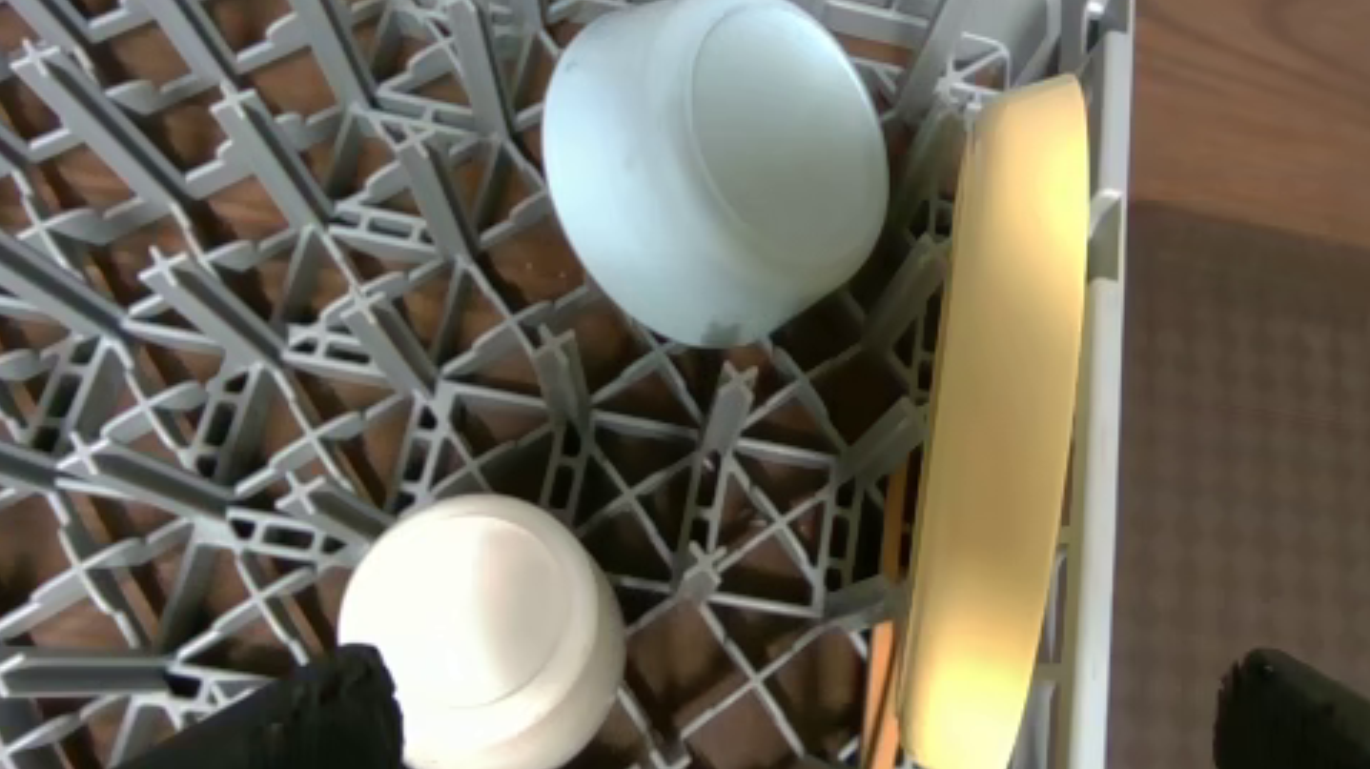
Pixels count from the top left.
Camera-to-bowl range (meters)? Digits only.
0.262
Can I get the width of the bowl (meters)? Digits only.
0.110
